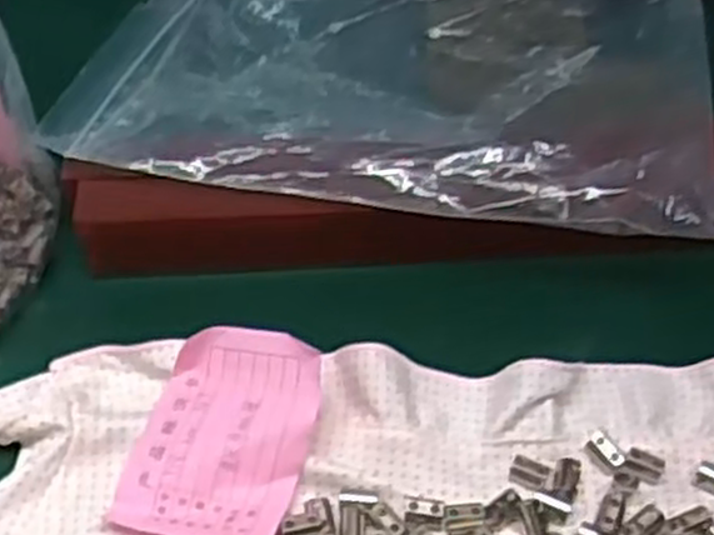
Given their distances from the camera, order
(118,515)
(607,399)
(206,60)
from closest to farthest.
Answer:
1. (118,515)
2. (607,399)
3. (206,60)

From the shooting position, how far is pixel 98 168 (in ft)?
1.426

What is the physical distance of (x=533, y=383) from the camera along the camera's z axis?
1.268 feet

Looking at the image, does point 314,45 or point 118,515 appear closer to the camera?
point 118,515

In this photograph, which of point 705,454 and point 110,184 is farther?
point 110,184

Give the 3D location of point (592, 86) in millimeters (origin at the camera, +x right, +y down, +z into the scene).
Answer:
(110, -84, 462)

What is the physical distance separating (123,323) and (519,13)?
0.253 m

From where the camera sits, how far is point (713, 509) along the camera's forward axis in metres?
0.367

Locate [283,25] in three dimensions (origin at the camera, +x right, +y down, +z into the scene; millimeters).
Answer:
(-40, -133, 548)

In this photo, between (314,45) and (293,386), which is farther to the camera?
(314,45)

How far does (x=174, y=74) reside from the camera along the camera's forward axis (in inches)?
19.71

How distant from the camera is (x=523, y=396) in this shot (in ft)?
1.267

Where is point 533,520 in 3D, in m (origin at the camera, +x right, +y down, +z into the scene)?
(0.065, 0.093, 0.360)

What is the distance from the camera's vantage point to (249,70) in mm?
508

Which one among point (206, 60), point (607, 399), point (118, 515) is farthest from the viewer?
point (206, 60)

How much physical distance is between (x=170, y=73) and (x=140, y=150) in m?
0.084

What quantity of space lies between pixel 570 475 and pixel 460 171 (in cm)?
13.3

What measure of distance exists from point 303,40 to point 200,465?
258 millimetres

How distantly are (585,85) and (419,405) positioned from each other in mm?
175

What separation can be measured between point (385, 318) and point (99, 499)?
0.176m

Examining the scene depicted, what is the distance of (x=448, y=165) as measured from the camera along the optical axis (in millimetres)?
417

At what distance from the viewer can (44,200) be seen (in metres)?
0.468

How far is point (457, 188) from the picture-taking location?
16.25 inches
